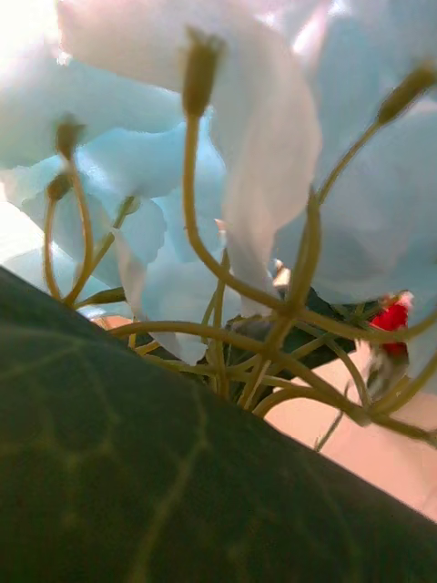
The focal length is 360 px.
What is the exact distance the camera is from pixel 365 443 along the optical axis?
0.41m

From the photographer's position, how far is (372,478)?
38.3 cm

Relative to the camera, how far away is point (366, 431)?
41.4 centimetres

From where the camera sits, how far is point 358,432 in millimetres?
420

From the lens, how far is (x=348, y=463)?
409 mm

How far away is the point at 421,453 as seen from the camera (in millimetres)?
367

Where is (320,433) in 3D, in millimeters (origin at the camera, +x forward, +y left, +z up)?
(451, -134, -178)

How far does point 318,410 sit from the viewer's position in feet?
1.54

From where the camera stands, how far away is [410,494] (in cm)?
35.5

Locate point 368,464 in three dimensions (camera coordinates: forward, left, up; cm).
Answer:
(39.5, -17.2, -19.1)

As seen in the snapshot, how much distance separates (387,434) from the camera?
15.67 inches
